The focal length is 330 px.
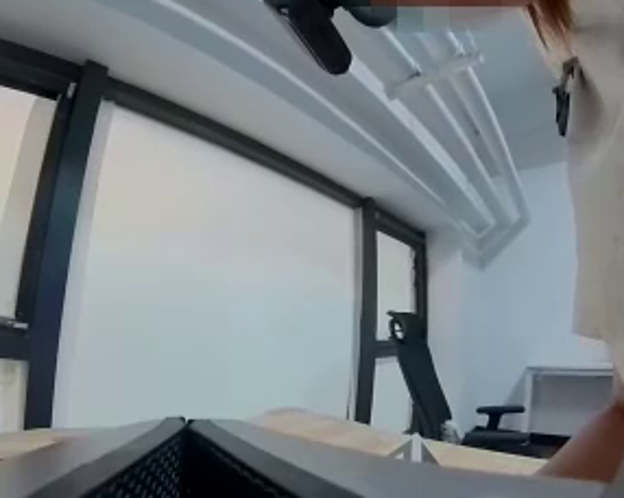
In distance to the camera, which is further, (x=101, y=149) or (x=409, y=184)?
(x=409, y=184)

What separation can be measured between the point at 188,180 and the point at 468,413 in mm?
2921

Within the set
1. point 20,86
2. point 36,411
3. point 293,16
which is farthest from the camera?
point 20,86

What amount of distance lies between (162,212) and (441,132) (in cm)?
149.0

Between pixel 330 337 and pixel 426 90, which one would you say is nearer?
pixel 426 90

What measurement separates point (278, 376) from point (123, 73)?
1371mm

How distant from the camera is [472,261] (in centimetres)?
308.8

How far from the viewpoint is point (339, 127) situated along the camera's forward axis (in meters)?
1.445

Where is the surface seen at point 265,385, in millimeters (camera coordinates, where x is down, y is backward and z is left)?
(587, -1361, 176)

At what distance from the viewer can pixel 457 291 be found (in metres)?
2.568

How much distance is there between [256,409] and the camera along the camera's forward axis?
1.309 meters

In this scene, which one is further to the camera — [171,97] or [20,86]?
[171,97]

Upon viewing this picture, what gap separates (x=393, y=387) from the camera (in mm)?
2196

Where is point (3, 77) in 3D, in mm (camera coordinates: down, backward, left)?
(-541, -616, 853)

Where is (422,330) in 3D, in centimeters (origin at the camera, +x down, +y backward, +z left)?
(40.5, -173.1, -57.0)

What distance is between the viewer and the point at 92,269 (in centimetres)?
85.1

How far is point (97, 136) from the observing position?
0.904m

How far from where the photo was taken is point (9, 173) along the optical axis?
659mm

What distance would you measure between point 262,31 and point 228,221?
74.3cm

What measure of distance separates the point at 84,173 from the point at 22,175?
0.195 meters

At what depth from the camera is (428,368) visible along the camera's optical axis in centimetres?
161.2

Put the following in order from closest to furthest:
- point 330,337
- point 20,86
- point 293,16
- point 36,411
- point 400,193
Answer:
point 293,16 → point 36,411 → point 20,86 → point 330,337 → point 400,193

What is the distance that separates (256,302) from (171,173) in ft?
2.078
